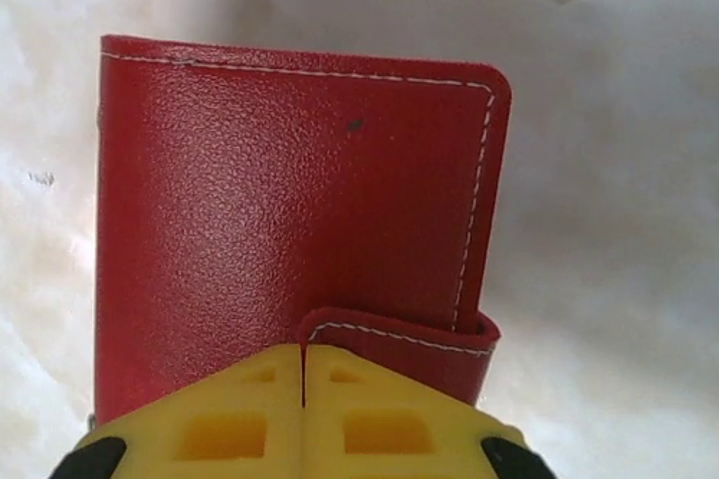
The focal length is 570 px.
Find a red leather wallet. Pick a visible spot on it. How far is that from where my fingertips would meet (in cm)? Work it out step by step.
Where the fingertips would meet: at (306, 375), depth ≈ 9.3 cm
Red leather wallet: at (291, 197), depth ≈ 9.4 cm
Forward = object depth - fingertip depth = 9.4 - 9.3 = 0.1 cm
Right of the fingertips ≈ -0.2 cm
Down from the fingertips ≈ -2.9 cm
Distance = sqrt(forward^2 + right^2 + down^2) = sqrt(0.1^2 + (-0.2)^2 + (-2.9)^2) = 2.9 cm
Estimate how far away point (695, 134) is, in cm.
11.9
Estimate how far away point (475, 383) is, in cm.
9.1
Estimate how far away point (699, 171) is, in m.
0.119
